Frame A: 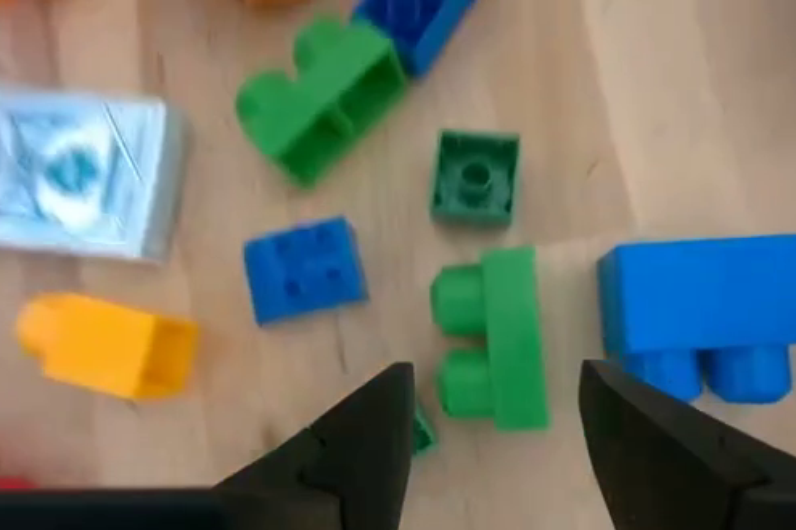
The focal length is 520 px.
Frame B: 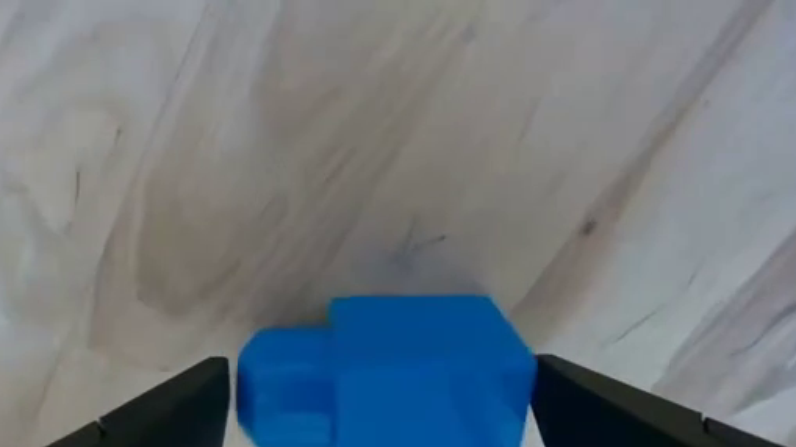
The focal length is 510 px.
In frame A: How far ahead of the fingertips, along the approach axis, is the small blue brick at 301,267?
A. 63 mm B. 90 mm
B
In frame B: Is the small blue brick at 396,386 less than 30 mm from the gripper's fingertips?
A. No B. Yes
B
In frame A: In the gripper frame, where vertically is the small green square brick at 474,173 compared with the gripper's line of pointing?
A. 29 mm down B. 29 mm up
B
